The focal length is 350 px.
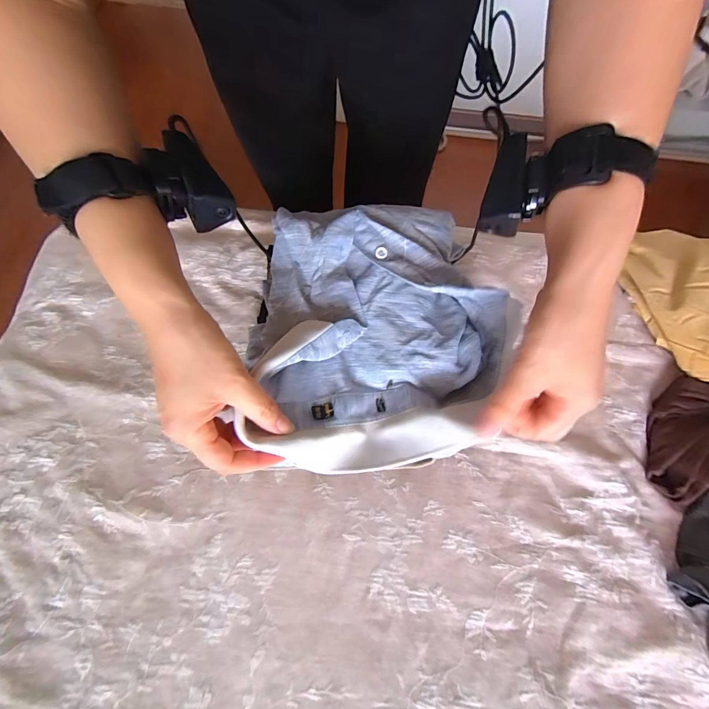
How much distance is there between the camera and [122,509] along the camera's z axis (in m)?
0.357

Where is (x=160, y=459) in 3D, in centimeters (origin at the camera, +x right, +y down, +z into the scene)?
(-21.3, 11.5, 38.5)

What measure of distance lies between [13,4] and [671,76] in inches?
15.29

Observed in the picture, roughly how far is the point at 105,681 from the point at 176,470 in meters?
0.182

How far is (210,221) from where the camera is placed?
249 mm

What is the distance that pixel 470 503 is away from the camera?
37.3 centimetres

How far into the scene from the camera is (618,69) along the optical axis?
210 mm

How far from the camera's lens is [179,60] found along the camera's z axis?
0.427 meters

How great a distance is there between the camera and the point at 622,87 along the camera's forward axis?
20.8 centimetres

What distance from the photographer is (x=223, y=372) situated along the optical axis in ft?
0.725

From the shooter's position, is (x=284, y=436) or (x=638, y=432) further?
(x=638, y=432)

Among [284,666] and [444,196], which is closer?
[284,666]

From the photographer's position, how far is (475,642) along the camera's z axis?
0.329 metres

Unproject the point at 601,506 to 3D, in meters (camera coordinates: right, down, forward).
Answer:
(0.261, 0.161, 0.371)

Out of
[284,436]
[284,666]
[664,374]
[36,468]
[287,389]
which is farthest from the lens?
[664,374]

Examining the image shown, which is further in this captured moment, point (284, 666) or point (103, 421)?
point (103, 421)

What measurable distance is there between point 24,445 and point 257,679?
0.340 m

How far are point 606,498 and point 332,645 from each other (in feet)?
1.031

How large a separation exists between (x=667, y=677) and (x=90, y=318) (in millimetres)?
716

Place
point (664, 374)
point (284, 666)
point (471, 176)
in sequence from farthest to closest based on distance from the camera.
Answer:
point (471, 176) → point (664, 374) → point (284, 666)

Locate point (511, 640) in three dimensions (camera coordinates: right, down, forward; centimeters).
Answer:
(14.7, 26.9, 32.9)

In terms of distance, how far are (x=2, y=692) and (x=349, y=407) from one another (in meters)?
0.387

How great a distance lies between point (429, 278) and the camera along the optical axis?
312 millimetres
